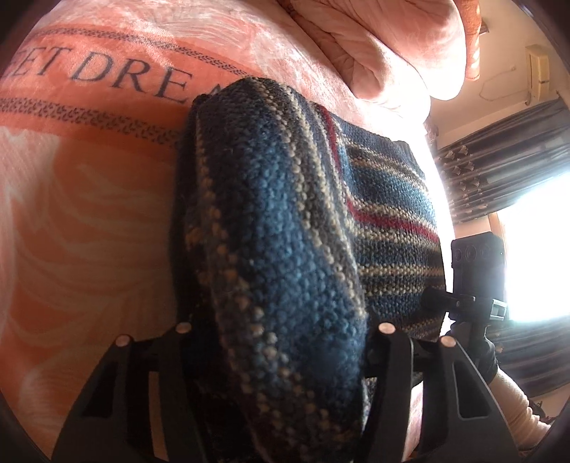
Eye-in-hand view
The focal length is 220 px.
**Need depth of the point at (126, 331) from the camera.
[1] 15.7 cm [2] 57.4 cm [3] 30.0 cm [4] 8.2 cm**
[4]

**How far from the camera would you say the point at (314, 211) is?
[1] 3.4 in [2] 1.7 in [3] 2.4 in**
[1]

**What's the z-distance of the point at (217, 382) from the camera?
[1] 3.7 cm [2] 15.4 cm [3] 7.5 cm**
[3]

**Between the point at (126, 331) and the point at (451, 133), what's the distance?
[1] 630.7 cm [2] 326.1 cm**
[2]

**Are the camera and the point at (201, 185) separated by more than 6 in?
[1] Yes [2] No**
[2]

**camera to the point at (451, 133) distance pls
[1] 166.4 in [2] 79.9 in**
[2]

